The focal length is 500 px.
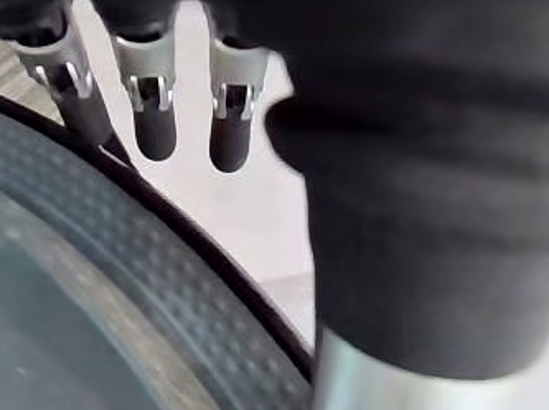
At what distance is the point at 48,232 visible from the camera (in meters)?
0.09

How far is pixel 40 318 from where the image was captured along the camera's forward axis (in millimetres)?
94

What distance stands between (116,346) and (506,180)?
70 millimetres

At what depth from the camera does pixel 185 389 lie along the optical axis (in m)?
0.09

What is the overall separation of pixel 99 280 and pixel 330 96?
2.39 inches

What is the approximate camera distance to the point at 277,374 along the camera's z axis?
0.09 m

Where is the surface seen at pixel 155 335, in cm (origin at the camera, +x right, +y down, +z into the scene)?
(-2.2, 2.4, 8.9)

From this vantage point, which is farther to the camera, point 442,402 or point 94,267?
point 94,267

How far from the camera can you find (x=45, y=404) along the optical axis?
95mm

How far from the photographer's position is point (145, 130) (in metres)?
0.16

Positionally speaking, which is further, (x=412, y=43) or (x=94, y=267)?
(x=94, y=267)

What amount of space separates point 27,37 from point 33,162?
24 mm

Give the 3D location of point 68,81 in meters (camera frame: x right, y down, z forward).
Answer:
(-0.045, -0.027, 0.108)

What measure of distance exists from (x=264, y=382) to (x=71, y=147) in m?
0.06

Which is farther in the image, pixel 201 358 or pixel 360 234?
pixel 201 358

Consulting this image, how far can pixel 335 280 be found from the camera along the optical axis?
0.06 m

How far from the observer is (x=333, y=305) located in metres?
0.06

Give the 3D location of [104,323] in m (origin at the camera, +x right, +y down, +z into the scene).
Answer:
(-0.032, 0.022, 0.089)

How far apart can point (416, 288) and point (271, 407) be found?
4.2cm

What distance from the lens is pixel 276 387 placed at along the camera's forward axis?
8.6 cm

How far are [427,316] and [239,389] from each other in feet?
0.14
